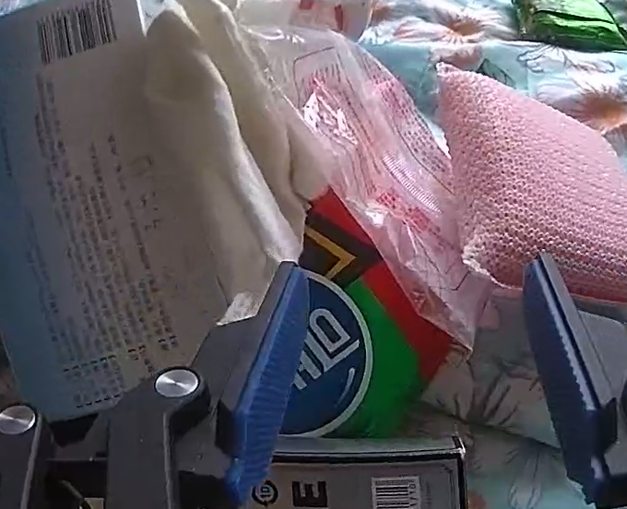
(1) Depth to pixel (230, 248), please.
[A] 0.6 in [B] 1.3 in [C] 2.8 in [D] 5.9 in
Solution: [D] 5.9 in
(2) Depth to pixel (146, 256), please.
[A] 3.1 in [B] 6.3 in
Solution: [B] 6.3 in
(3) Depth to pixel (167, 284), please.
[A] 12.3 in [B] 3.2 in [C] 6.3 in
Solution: [C] 6.3 in
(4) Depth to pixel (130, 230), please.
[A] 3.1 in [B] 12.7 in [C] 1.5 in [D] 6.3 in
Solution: [D] 6.3 in
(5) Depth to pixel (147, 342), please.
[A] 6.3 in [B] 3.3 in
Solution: [A] 6.3 in
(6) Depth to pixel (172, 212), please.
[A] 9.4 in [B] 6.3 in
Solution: [B] 6.3 in
